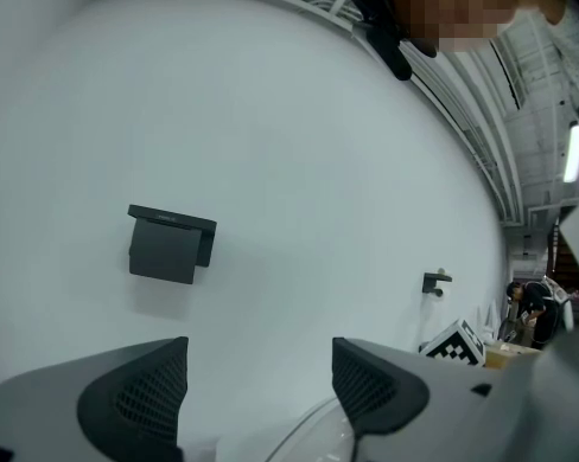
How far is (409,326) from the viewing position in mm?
715

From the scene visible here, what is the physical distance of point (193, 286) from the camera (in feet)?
1.23

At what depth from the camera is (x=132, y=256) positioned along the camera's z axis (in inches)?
9.87

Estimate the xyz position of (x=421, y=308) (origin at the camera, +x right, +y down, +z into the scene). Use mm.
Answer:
(680, 364, 770)

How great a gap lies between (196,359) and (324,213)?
0.55 metres

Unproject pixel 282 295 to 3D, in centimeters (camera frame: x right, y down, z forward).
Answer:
(-1.5, 17.5, 46.6)

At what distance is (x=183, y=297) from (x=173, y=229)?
18.4 centimetres

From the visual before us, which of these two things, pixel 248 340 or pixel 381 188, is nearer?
pixel 248 340

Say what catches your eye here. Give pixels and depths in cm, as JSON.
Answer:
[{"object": "black box", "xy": [171, 244], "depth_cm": 28.2}]

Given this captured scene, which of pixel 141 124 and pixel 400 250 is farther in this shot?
pixel 400 250

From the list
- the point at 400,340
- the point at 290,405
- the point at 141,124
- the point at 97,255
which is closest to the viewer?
the point at 97,255

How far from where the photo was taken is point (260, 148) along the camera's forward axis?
0.49 m

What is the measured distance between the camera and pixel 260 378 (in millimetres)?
404

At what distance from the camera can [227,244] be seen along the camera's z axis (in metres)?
0.42

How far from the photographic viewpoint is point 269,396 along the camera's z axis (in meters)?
0.41

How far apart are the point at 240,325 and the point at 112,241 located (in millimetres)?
386

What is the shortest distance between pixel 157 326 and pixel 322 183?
0.61 metres

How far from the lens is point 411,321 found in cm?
72.2
